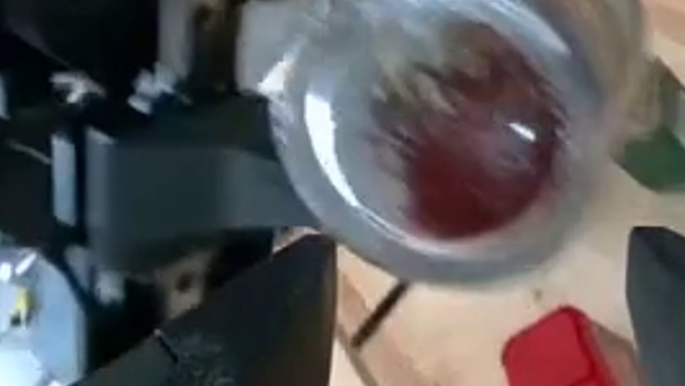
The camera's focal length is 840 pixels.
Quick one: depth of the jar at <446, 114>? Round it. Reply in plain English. Measured from the camera, the jar at <446, 114> is 4 inches away.
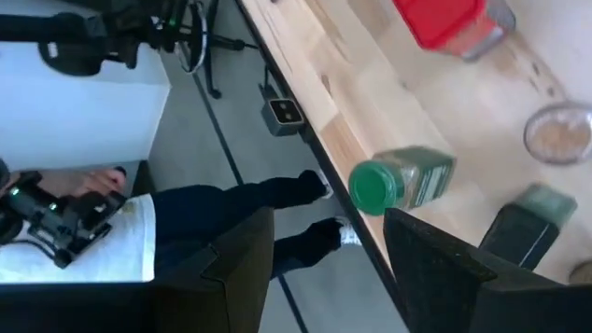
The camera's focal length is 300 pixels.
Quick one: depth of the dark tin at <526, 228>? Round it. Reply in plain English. Measured from the camera, the dark tin at <526, 228> is 7 inches away.
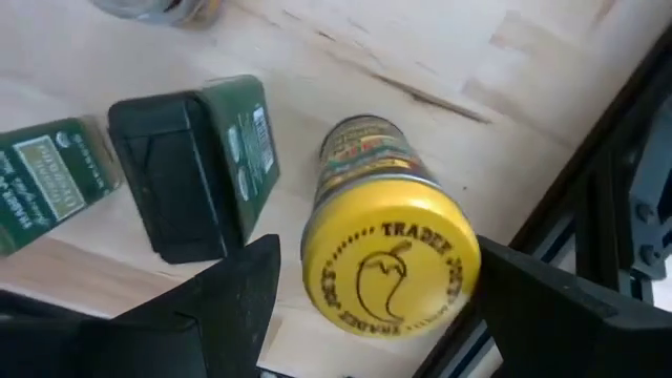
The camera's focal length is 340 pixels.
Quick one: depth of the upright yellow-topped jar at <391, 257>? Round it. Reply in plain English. Measured from the camera, the upright yellow-topped jar at <391, 257> is 3 inches away.
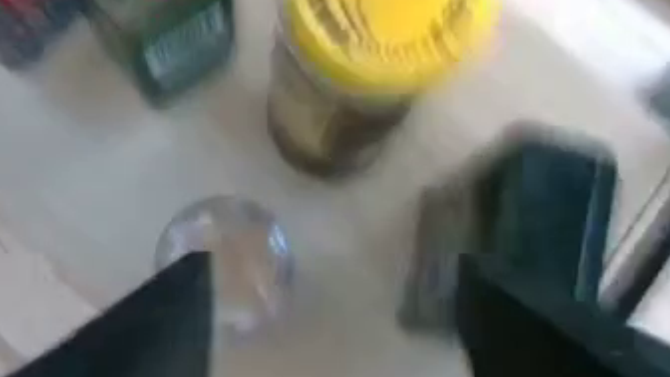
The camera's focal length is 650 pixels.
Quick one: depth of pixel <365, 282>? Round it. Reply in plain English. Measured from the camera, pixel <365, 282> is 15 inches away.
